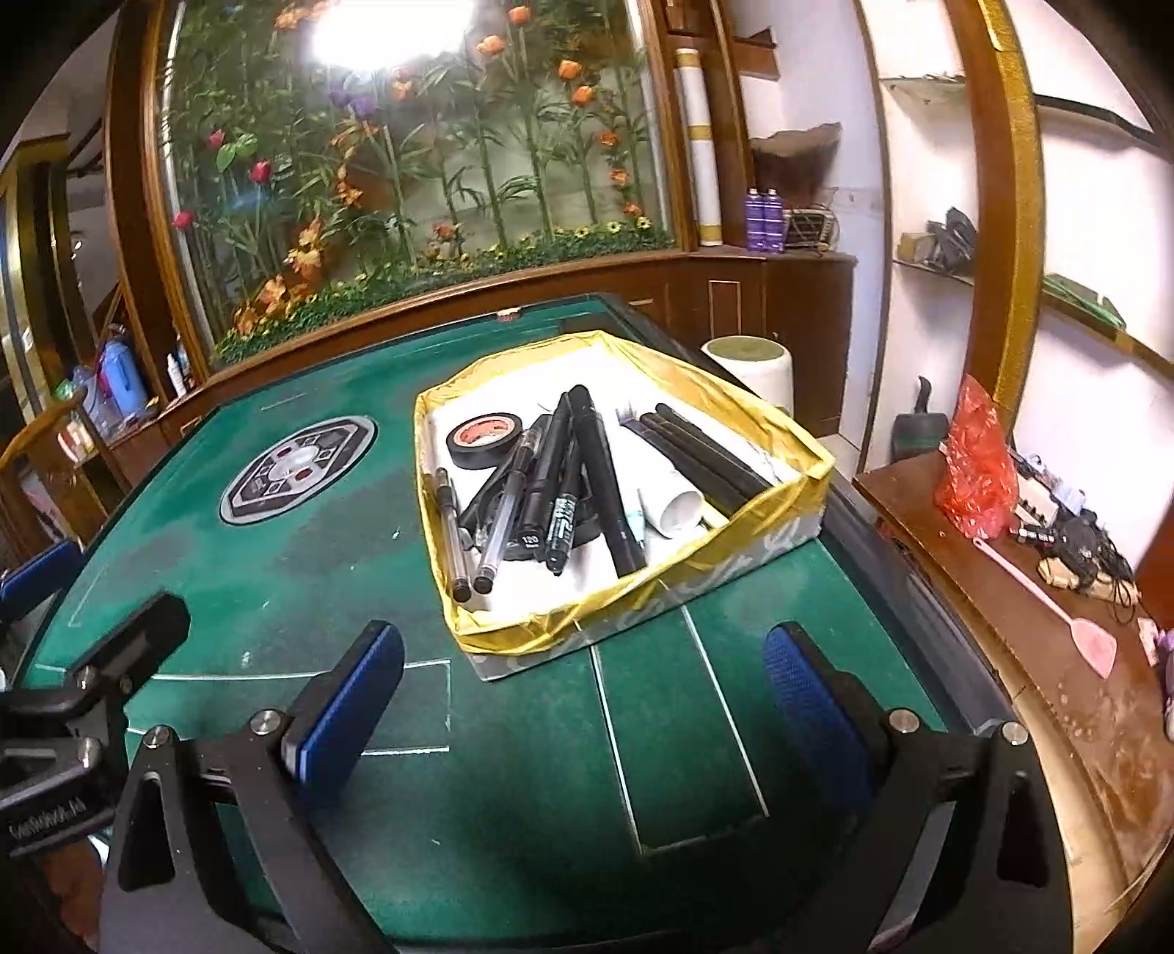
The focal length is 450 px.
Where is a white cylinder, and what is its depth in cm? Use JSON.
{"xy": [760, 362], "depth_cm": 109.7}
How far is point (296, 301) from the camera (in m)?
1.198
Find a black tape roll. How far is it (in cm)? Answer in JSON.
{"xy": [483, 442], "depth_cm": 32.8}
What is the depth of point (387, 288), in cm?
128.2
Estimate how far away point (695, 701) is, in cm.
16.1
